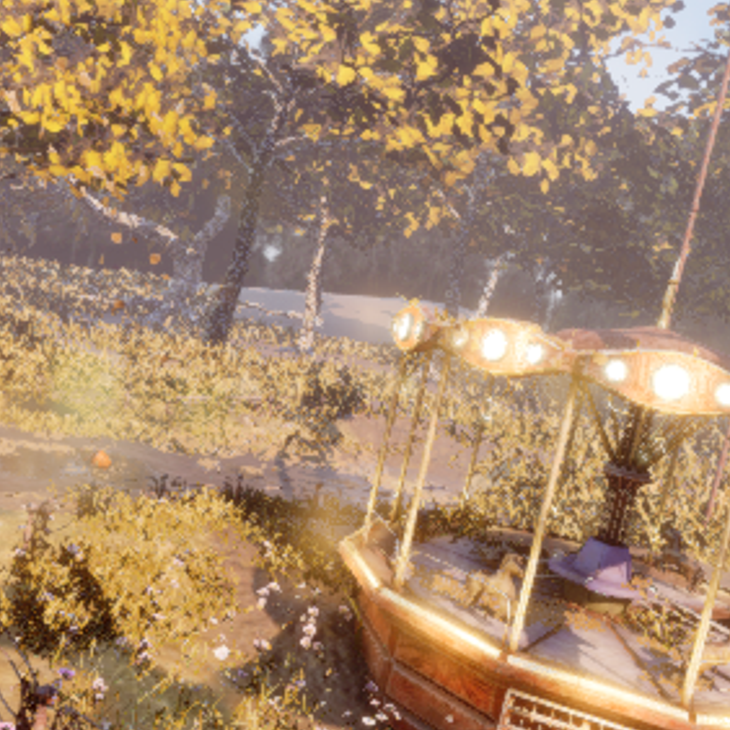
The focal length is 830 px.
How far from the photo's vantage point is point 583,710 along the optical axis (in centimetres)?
943

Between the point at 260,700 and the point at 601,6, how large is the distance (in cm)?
5806

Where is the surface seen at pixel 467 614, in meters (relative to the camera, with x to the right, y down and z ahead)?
(1.35, 3.35, 11.03)

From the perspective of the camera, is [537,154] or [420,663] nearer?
[420,663]

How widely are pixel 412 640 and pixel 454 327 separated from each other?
13.7 ft

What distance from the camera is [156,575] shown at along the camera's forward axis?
12.8 meters

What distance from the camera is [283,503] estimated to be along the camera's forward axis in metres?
17.4

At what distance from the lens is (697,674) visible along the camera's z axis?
9.95 m

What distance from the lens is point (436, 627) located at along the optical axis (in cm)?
1009

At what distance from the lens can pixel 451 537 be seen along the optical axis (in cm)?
1516

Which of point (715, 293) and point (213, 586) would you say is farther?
point (715, 293)

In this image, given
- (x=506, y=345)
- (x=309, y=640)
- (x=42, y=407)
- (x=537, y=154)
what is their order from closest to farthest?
1. (x=506, y=345)
2. (x=309, y=640)
3. (x=42, y=407)
4. (x=537, y=154)

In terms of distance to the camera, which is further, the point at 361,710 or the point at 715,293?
the point at 715,293

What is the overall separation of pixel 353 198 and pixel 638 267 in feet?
69.0

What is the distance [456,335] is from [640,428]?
3.54 m

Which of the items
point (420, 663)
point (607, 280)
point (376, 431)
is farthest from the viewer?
point (607, 280)

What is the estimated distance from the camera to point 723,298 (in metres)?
47.6

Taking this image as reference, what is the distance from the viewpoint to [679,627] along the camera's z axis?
1182 cm

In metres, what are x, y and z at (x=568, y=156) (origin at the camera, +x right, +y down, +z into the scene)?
(14.58, -14.98, 60.80)

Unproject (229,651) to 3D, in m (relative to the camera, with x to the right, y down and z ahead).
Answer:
(-1.86, 3.90, 11.10)

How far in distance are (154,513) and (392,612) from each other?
18.4 feet

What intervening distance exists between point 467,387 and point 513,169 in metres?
15.9

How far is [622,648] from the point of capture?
11117 millimetres
